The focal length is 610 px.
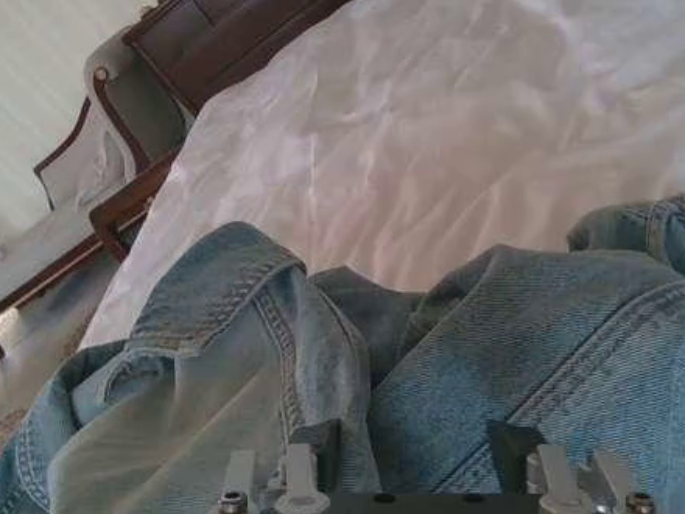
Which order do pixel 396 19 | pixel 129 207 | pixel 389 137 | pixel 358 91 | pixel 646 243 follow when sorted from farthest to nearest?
pixel 129 207 → pixel 396 19 → pixel 358 91 → pixel 389 137 → pixel 646 243

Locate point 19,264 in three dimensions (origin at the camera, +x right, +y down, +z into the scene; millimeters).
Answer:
(-1740, 43, 3408)

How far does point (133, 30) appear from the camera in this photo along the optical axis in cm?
299.5

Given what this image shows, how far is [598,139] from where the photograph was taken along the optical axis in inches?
20.80

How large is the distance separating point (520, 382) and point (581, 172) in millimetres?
314

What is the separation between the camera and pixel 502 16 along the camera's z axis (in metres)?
0.866

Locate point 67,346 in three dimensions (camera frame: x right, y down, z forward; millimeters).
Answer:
(-1346, 445, 3060)

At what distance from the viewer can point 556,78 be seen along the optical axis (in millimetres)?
637

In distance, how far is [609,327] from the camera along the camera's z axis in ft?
0.775

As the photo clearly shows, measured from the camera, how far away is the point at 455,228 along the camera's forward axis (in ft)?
1.847

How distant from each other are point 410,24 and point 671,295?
38.99 inches

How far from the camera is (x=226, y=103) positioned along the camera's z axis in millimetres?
1558

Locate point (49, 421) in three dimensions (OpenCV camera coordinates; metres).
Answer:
(-0.196, 0.110, 0.413)

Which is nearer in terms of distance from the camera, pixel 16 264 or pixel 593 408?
pixel 593 408

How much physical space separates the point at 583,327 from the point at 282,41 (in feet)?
9.763

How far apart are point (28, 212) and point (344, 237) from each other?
384.4 cm

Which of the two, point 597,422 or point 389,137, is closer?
point 597,422

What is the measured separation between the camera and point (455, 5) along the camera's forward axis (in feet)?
3.448

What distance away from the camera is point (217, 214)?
3.320 ft

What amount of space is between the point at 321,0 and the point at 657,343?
2.958 meters

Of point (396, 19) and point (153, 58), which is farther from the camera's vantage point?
point (153, 58)

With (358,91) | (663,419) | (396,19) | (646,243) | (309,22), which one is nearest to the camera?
(663,419)

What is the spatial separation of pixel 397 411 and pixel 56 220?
3.650m
